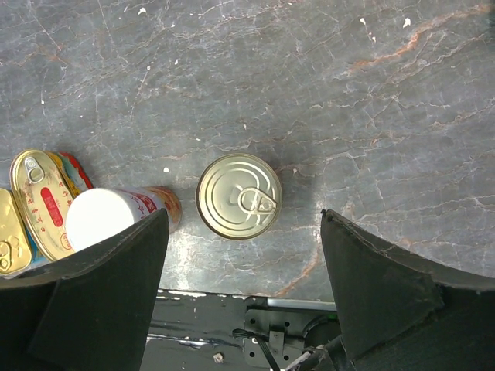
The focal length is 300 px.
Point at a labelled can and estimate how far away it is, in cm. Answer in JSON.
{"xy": [240, 188], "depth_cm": 25.7}
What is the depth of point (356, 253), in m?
0.101
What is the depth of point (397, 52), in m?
0.336
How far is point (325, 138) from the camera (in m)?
0.349
